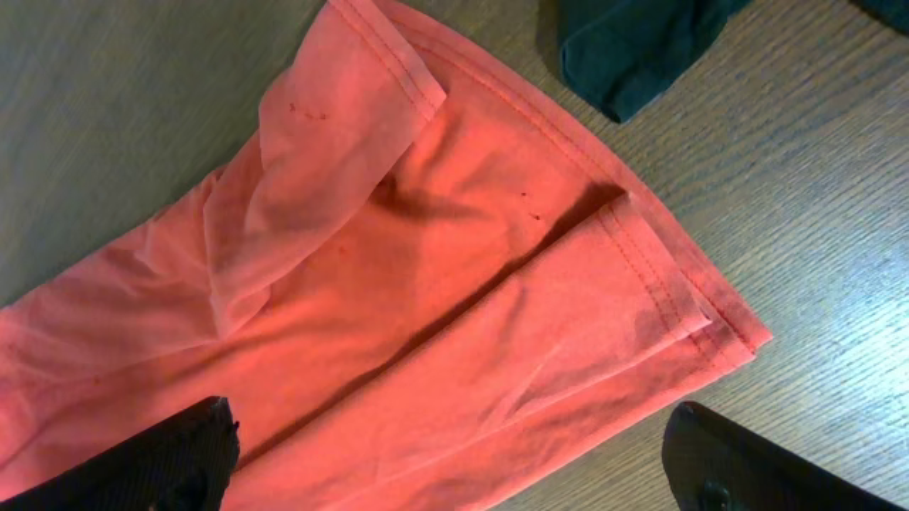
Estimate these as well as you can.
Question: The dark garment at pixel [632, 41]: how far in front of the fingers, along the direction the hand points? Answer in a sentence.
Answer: The axial distance from the jaws to the dark garment at pixel [632, 41] is 139 mm.

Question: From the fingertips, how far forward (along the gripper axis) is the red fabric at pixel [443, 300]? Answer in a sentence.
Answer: Along where the gripper points, the separation between its tips and the red fabric is 132 mm.

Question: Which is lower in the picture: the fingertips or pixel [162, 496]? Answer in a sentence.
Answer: Pixel [162, 496] is lower in the picture.

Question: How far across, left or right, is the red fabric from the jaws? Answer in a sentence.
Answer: Measured left/right from the fingertips, the red fabric sits 4 mm to the left.

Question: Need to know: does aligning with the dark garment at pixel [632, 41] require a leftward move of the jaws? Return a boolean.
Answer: false

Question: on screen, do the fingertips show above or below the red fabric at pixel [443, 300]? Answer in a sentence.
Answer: In the picture, the fingertips are below the red fabric at pixel [443, 300].

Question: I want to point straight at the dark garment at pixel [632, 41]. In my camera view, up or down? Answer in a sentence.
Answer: In the camera picture, the vertical way to aim at the dark garment at pixel [632, 41] is up.

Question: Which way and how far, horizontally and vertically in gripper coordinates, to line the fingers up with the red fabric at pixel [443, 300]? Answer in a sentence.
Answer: The sideways and vertical offset from the gripper's axis to the red fabric at pixel [443, 300] is 4 mm to the left and 47 mm down.

